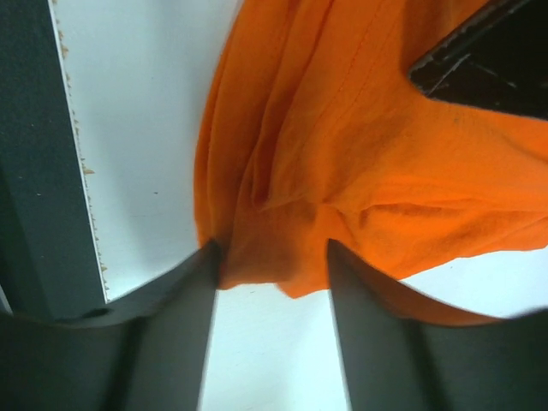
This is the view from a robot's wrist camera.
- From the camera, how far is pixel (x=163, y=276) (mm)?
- 102 mm
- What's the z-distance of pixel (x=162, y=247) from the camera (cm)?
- 14.1 cm
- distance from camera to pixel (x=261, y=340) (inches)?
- 8.6 in
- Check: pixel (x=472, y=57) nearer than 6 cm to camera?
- no
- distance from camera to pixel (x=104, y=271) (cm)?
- 13.6 cm
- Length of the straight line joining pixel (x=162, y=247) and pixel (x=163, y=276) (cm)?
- 4.1 cm
